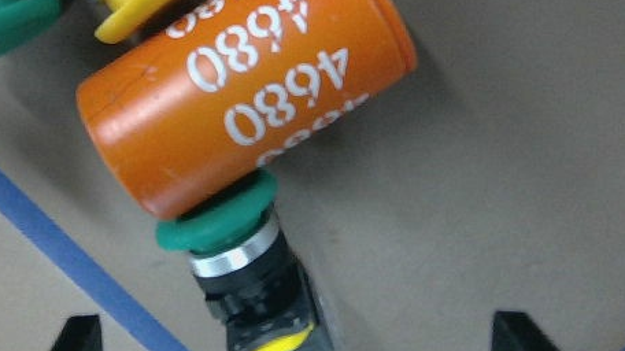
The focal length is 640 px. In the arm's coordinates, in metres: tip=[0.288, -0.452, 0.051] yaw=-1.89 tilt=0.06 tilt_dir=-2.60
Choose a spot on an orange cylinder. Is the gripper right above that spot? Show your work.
Orange cylinder: at (303, 39)
Spot straight below the gripper: (290, 279)
Gap right in the image ≈ 0.002 m
Gap up in the image ≈ 0.070 m
Image right, in the arm's axes = (cos(yaw), sin(yaw)) = (cos(-1.89), sin(-1.89)) = (-0.314, -0.949)
Image up, in the arm's axes = (-sin(yaw), cos(yaw)) = (0.949, -0.314)
Move = gap right · image right + gap up · image up = 0.002 · (-0.314, -0.949) + 0.070 · (0.949, -0.314) = (0.066, -0.024) m
Goal = tip + move = (0.288, -0.452) + (0.066, -0.024) = (0.354, -0.476) m
Length of the move = √(0.066² + (-0.024)²) = 0.070 m
Lined up (within 0.02 m)? 0.070 ≥ 0.02, so no
